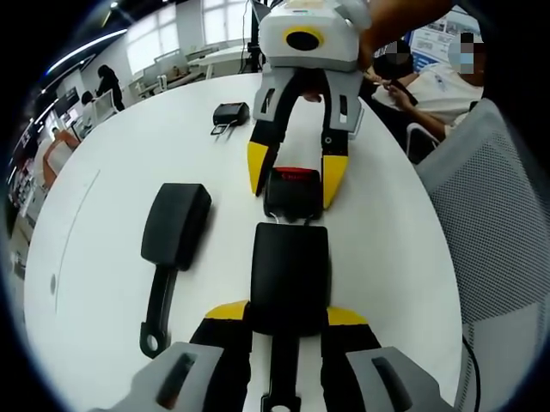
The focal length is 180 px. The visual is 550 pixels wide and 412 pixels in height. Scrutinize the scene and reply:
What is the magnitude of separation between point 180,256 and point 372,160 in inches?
9.27

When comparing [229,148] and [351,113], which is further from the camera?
[229,148]

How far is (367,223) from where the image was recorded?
0.521 feet

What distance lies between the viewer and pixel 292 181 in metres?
0.148

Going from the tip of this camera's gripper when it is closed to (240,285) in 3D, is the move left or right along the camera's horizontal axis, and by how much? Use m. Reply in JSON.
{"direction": "left", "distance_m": 0.036}

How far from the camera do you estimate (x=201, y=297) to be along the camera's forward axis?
0.396 ft

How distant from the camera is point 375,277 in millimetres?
132

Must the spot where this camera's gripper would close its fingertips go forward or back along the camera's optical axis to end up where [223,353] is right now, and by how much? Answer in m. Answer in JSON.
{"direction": "back", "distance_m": 0.060}

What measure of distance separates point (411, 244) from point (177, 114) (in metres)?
0.441

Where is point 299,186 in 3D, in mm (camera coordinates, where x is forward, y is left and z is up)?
(147, -13, 29)

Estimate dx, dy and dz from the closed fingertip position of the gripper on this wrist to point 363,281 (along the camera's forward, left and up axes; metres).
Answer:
(0.015, -0.060, 0.011)

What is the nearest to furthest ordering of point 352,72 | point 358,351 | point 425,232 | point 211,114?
1. point 358,351
2. point 352,72
3. point 425,232
4. point 211,114

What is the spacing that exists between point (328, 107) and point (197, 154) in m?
0.167

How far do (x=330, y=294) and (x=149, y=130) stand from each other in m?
0.400

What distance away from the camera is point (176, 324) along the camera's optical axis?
0.352 ft

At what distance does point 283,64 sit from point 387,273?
208mm

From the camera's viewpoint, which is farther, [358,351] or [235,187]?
[235,187]

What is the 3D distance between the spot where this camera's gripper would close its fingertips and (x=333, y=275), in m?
0.043

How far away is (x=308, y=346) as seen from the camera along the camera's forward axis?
0.346ft

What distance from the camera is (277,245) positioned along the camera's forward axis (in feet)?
0.378

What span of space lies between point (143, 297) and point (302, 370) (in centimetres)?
14.1

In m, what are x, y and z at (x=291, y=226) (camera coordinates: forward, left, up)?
(0.121, -0.006, -0.003)

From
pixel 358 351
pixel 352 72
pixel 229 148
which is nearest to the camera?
pixel 358 351

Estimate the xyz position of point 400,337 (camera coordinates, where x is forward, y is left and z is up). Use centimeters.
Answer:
(10.4, -9.6, -9.5)

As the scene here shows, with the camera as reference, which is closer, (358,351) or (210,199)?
(358,351)

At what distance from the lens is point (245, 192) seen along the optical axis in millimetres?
172

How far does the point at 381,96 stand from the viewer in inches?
27.13
